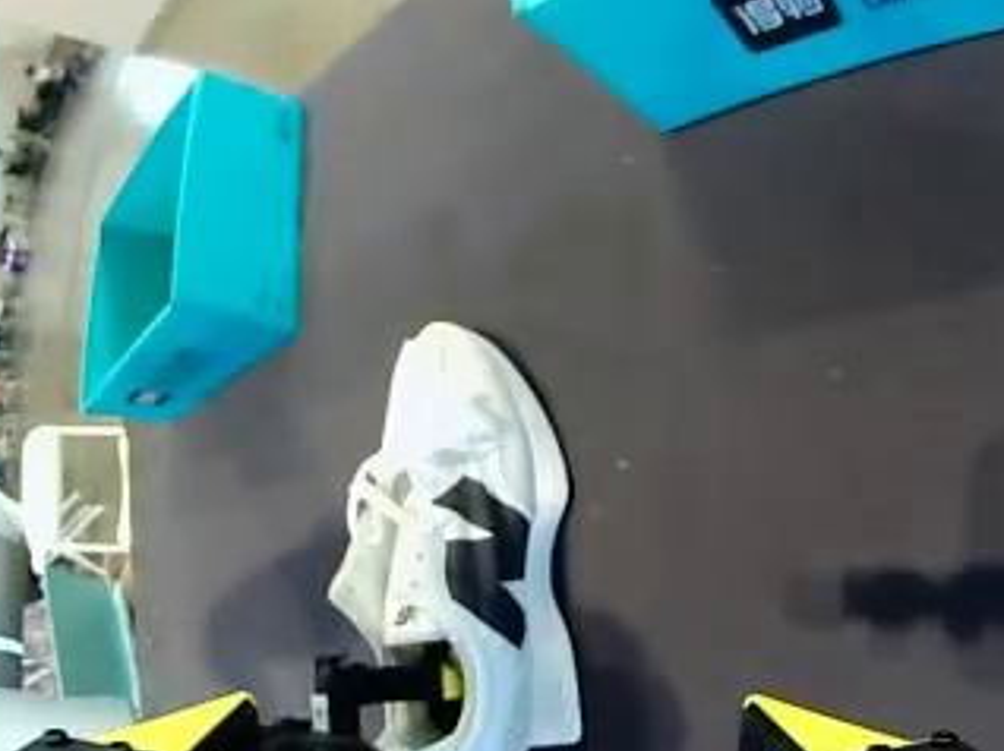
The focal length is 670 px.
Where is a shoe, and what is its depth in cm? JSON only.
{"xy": [453, 512], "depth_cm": 37.4}
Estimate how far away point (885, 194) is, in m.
0.280
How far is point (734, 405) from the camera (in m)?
0.338
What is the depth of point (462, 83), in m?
0.493
